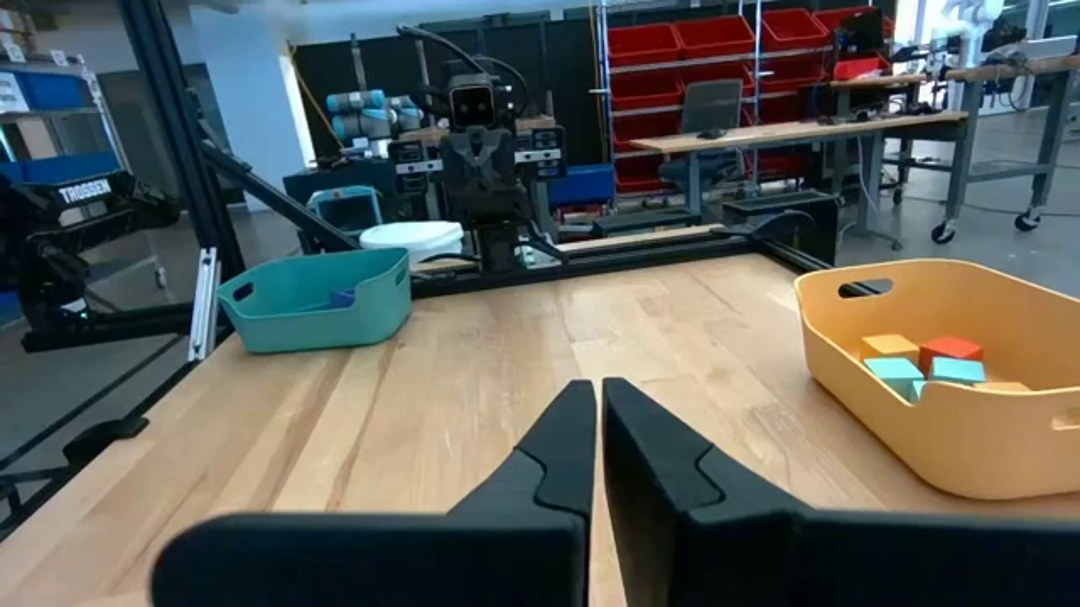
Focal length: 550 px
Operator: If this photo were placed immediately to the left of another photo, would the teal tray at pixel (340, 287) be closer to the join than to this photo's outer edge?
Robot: no
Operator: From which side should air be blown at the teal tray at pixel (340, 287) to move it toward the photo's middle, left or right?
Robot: left
